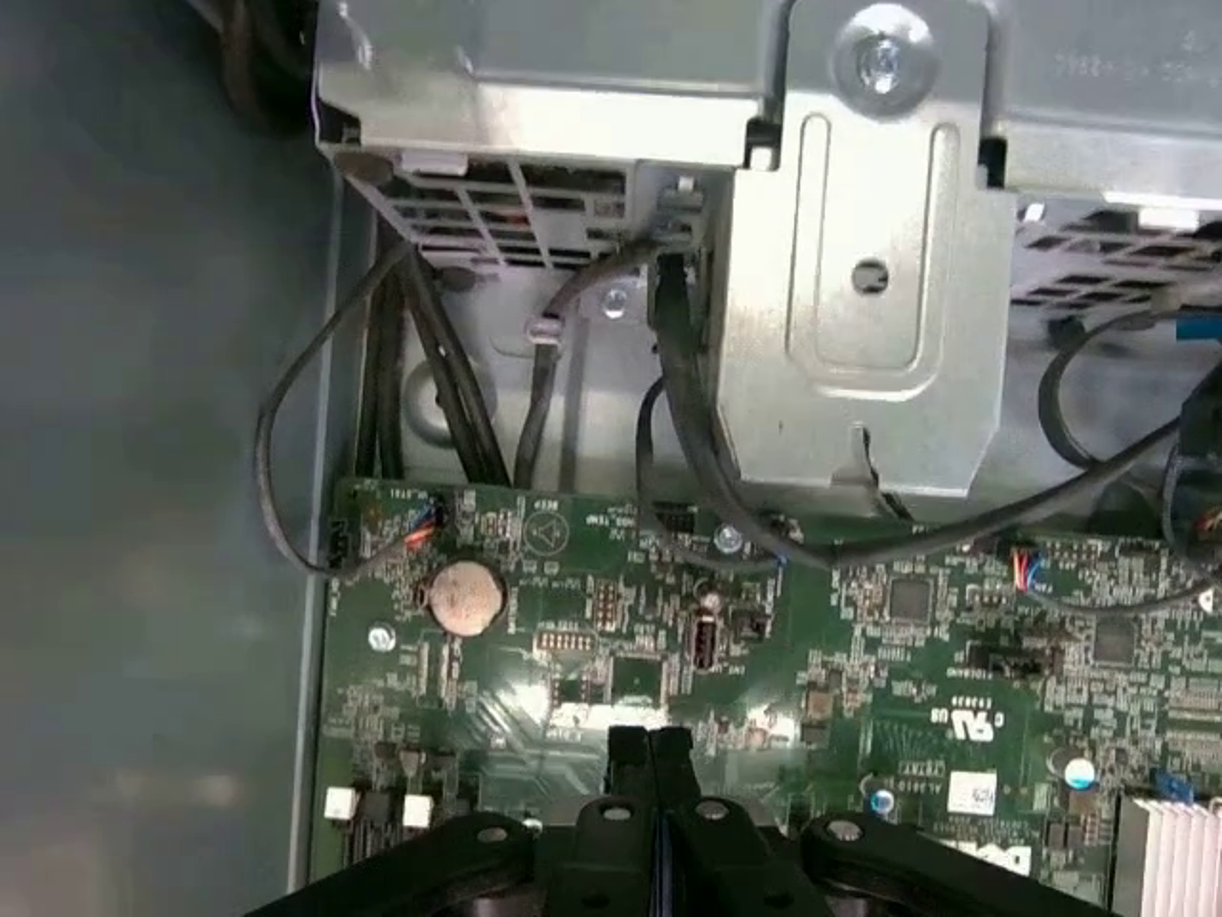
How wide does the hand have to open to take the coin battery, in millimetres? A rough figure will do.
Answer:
21
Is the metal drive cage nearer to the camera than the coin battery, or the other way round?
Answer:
metal drive cage
